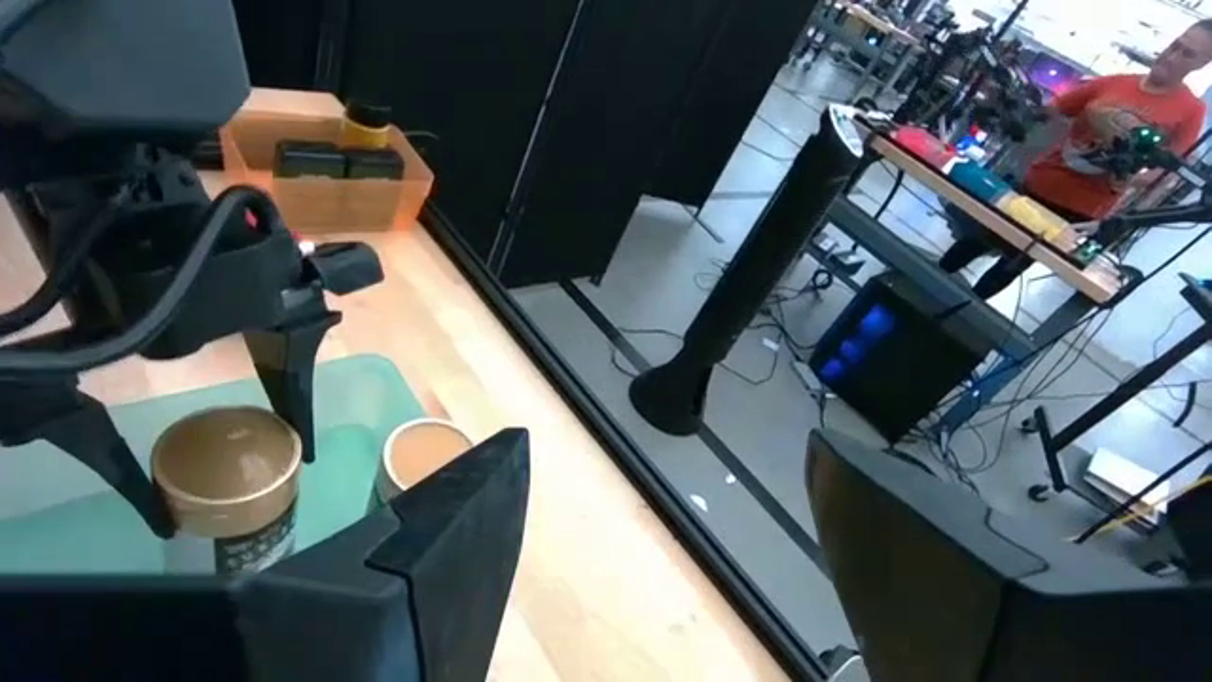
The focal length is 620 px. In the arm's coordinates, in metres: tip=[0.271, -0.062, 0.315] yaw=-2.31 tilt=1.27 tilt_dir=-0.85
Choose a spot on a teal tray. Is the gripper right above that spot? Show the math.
Teal tray: pixel (72, 531)
Spot straight below the gripper: below the picture
Offset right in the picture ~ -0.232 m
Offset up in the picture ~ 0.132 m
Picture right, in the arm's axes = (cos(yaw), sin(yaw)) = (cos(-2.31), sin(-2.31)) = (-0.674, -0.739)
Picture up, in the arm's axes = (-sin(yaw), cos(yaw)) = (0.739, -0.674)
Move = offset right * picture right + offset up * picture up = -0.232 * (-0.674, -0.739) + 0.132 * (0.739, -0.674) = (0.254, 0.082) m
Target = tip + move = (0.271, -0.062) + (0.254, 0.082) = (0.525, 0.020) m
Distance to move = sqrt(0.254**2 + 0.082**2) = 0.267 m
Lined up (within 0.02 m)? 0.267 >= 0.02, so no
